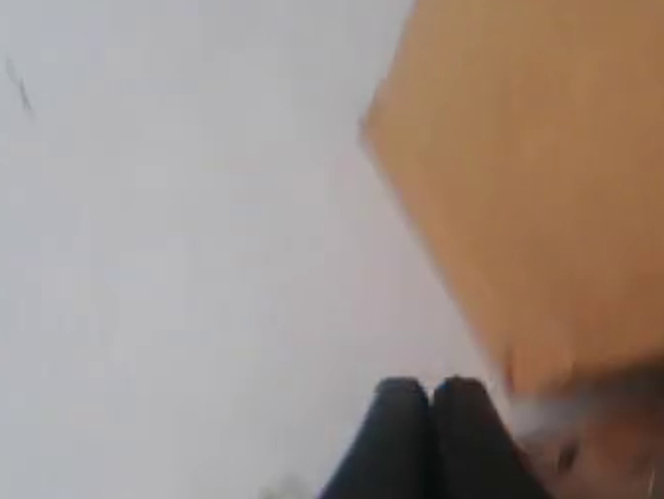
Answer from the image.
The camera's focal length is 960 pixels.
Please tell me the depth of the point at 543,116 as seen from the camera. [inches]
9.4 inches from the camera.

What's the depth of the point at 486,42 in this frame in inches?
Estimated at 9.8 inches.

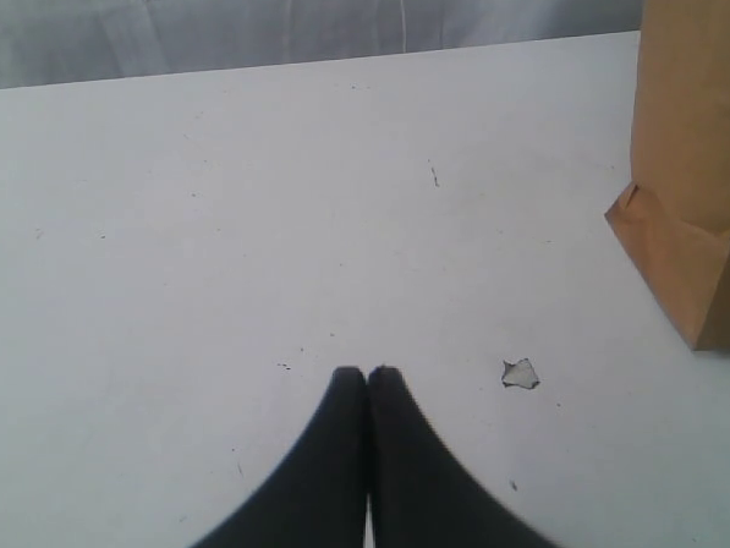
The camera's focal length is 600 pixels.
Please tell me the depth of the point at 479,508 as seen from the camera. [inches]
2.9 inches from the camera.

What's the depth of the small pale flake at 521,373 in this frame in inches?
Estimated at 14.0 inches.

